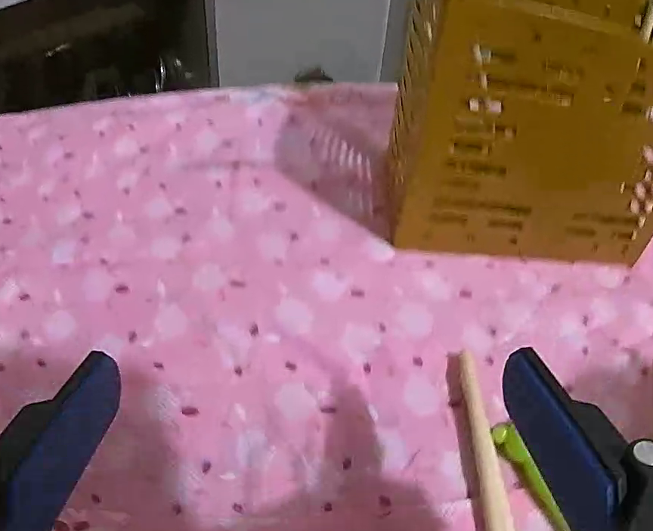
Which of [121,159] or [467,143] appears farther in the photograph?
[121,159]

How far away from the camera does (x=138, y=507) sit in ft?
0.46

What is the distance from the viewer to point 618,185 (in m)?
0.19

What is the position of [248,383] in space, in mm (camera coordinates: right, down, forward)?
(-30, 46, 175)

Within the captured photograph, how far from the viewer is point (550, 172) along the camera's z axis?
0.19 m

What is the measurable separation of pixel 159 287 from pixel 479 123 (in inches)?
6.07

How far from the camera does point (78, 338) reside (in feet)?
0.59

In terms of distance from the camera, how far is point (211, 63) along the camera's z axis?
894 millimetres

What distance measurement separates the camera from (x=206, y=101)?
0.30 meters

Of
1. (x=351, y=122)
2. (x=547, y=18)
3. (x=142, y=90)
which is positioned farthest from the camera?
(x=142, y=90)

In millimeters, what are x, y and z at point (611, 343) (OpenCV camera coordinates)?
(138, 40, 195)

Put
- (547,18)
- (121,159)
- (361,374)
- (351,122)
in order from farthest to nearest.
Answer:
(351,122), (121,159), (361,374), (547,18)

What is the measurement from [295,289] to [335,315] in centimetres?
2.2

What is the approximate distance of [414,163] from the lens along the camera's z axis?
19.2 cm

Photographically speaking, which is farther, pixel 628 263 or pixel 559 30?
pixel 628 263

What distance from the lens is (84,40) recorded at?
742 mm

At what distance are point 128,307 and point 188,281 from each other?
0.03m

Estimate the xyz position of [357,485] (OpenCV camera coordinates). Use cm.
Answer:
(1.1, 7.8, 15.2)

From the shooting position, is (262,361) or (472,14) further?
(262,361)

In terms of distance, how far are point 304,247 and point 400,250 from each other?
47mm

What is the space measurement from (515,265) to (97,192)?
23.0 cm

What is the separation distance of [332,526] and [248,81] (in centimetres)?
102.7

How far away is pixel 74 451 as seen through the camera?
3.20 inches
